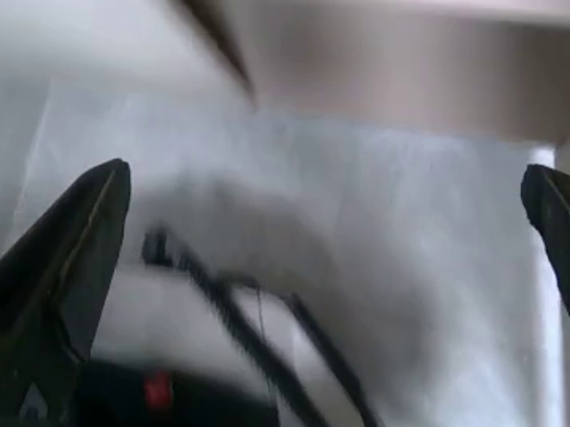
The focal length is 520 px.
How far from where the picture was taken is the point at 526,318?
668 mm

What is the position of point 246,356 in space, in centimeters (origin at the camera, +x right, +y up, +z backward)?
(-3.7, -13.9, -51.4)

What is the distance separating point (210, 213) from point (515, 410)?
1.616ft

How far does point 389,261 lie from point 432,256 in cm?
5.8

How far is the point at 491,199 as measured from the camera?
693mm

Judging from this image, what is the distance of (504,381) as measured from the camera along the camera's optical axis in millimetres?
667

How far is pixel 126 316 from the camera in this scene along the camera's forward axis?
21.44 inches

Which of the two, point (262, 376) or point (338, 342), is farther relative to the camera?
point (338, 342)

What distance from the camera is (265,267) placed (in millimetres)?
764

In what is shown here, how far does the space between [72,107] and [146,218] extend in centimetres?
23.4

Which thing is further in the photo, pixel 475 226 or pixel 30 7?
pixel 475 226

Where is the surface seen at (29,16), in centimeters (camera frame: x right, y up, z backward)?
(-23.1, 17.8, -46.4)

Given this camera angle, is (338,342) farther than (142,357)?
Yes

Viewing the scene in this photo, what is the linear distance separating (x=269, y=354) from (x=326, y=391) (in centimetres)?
6.4

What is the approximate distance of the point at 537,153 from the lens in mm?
680

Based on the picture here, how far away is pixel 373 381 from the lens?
27.93 inches

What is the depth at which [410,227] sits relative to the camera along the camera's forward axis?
0.718 metres

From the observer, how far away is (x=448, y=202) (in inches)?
27.85

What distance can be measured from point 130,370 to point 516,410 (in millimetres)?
473

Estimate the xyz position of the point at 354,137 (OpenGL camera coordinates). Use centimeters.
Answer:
(10.1, 11.1, -74.8)

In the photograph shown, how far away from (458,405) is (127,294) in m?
0.439
